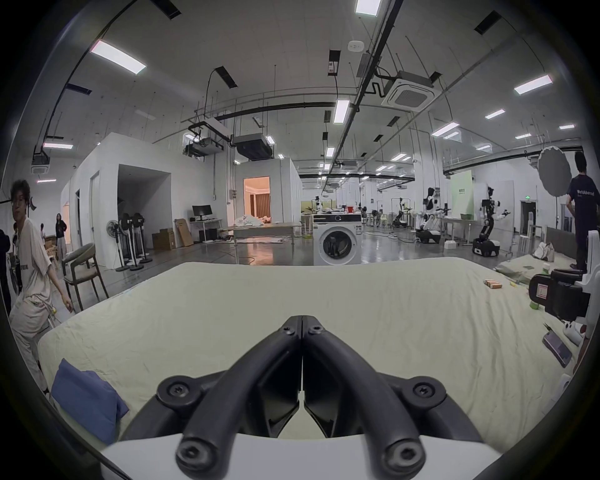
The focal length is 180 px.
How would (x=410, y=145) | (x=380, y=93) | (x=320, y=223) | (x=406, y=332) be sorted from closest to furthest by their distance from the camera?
1. (x=406, y=332)
2. (x=320, y=223)
3. (x=380, y=93)
4. (x=410, y=145)

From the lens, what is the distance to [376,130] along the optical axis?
23.957ft

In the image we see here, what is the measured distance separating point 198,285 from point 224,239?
5.68 metres

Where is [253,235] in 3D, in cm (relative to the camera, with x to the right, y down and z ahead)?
(-56.2, -6.0, 207.4)

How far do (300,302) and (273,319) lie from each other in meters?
0.13

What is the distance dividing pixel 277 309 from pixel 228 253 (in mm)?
3757

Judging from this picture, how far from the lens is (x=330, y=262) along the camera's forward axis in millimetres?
2081

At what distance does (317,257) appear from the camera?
2.09 meters

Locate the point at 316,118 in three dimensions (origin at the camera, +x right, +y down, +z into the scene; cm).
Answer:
(69.6, -543.5, 667.2)

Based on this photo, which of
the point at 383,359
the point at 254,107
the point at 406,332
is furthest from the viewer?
the point at 254,107

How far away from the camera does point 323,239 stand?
2.05m

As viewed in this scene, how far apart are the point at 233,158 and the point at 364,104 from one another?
221.71 inches

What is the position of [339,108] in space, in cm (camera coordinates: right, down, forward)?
(91.8, -313.5, 337.4)

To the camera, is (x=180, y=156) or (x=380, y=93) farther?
(x=180, y=156)

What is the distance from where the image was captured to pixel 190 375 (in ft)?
0.82

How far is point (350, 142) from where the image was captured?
8.00 m

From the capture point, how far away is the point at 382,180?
24.204ft

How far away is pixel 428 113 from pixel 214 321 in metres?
9.07

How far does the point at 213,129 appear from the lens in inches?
161.12

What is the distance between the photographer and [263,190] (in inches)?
282.18

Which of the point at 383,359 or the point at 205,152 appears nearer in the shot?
the point at 383,359

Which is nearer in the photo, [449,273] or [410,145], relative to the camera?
[449,273]

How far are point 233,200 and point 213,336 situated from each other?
22.779 feet
